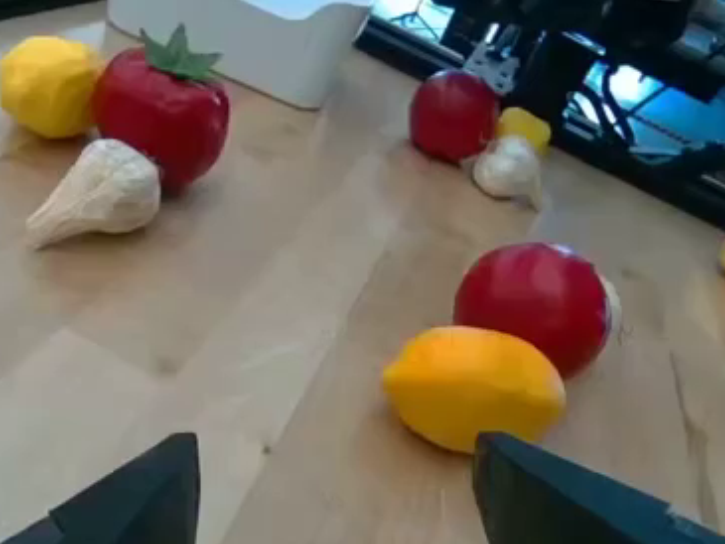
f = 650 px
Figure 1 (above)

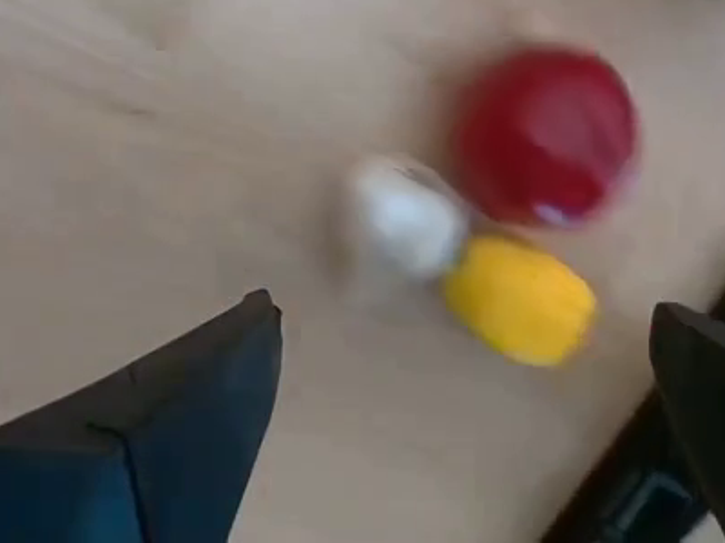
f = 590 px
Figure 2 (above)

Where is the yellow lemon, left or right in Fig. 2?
Right
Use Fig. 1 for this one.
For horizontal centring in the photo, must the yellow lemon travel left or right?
Left
